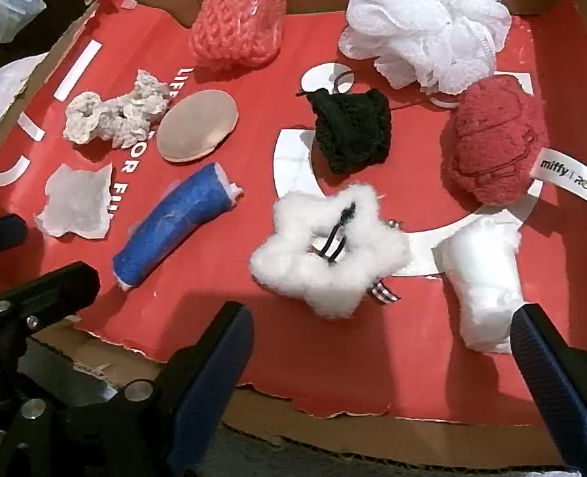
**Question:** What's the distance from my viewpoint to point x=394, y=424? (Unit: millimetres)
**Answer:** 124 millimetres.

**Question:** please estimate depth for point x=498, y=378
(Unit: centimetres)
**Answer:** 12.9 centimetres.

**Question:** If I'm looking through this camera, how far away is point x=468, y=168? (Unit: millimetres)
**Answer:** 150 millimetres.

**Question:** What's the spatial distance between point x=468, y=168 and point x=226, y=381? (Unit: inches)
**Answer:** 4.8 inches.

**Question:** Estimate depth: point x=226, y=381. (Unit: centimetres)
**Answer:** 9.7 centimetres.

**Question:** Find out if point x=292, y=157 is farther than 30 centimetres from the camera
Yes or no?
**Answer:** No.

